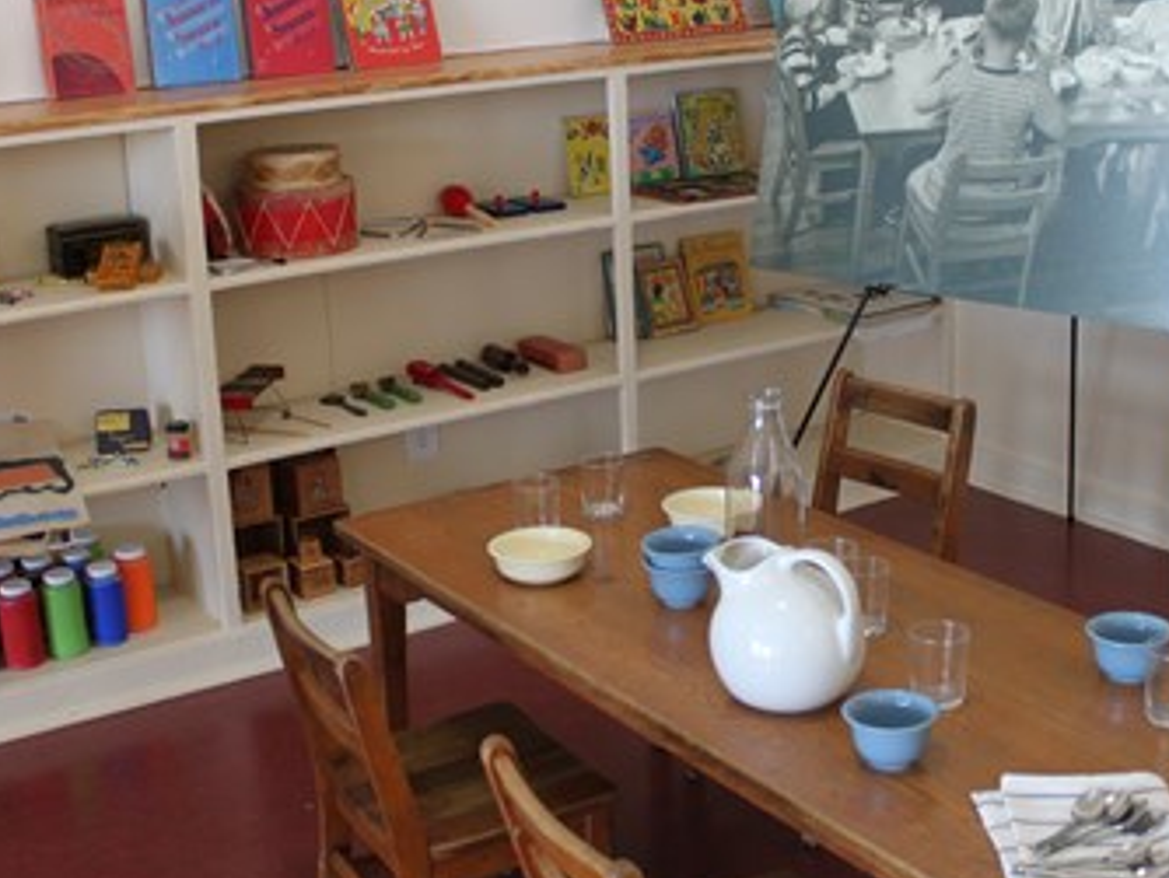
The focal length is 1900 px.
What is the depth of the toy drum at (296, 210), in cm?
397.9
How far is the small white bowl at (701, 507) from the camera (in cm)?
291.8
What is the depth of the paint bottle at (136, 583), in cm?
397.1
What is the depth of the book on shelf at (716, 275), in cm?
484.8
